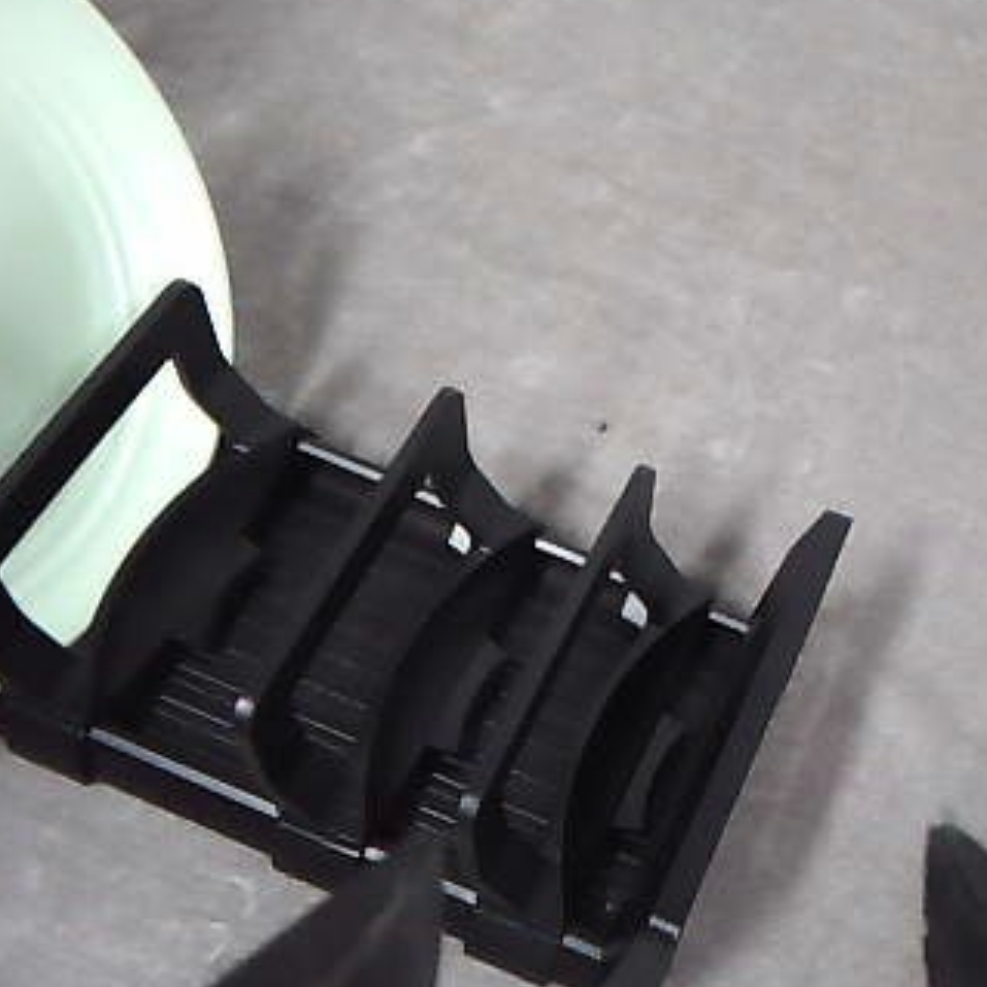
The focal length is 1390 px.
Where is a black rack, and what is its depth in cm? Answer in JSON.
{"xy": [431, 654], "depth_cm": 37.7}
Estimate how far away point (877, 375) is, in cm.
47.6
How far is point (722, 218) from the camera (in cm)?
50.7
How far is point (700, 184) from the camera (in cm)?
51.4
